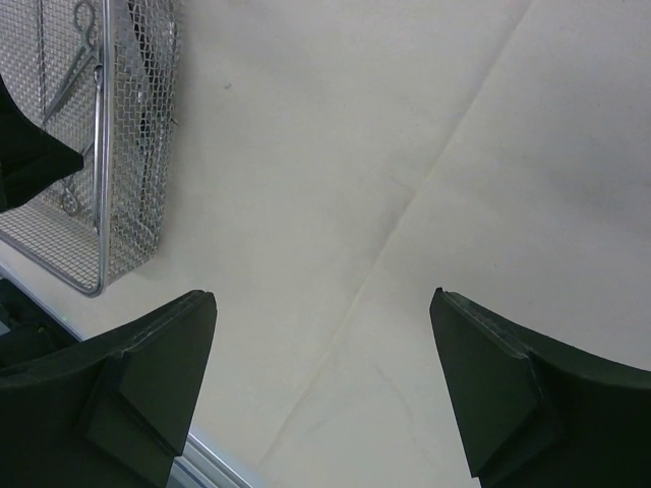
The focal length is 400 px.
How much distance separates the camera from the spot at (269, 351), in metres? 0.341 m
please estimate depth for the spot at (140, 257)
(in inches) 13.6 in
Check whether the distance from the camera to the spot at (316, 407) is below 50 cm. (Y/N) Y
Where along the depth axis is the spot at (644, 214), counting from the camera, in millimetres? 201 mm
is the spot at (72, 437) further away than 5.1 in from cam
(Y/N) N
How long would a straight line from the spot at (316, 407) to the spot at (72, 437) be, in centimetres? 29.3 cm
